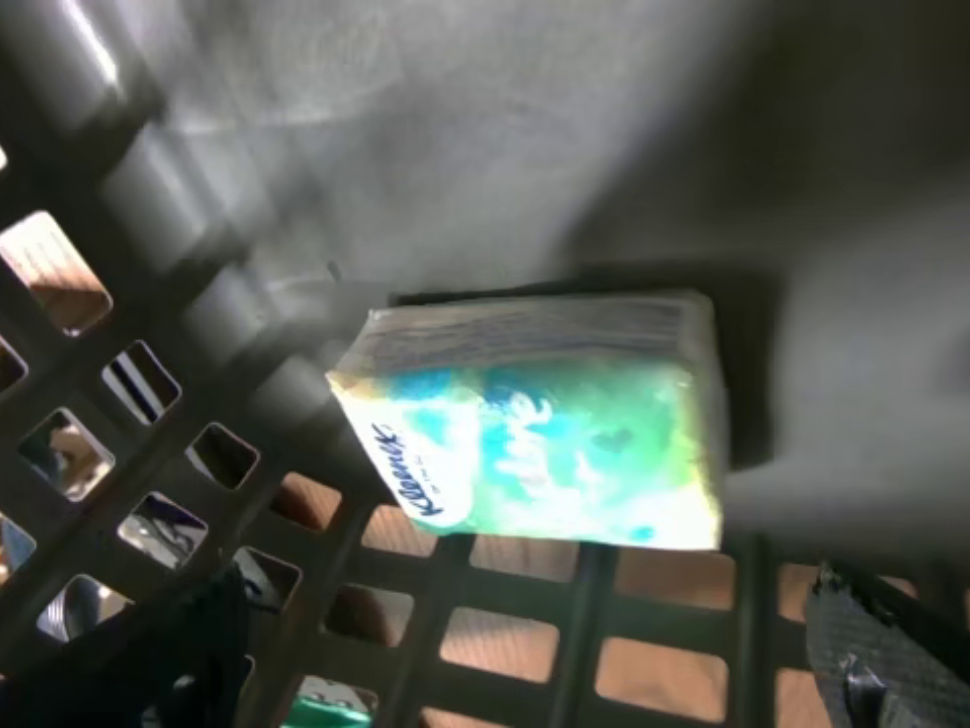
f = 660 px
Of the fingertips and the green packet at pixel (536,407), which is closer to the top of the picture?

The green packet at pixel (536,407).

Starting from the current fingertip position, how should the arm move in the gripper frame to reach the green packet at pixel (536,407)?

Right: 0.4cm, up: 1.3cm and forward: 3.3cm.

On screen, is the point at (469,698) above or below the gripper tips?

Below.

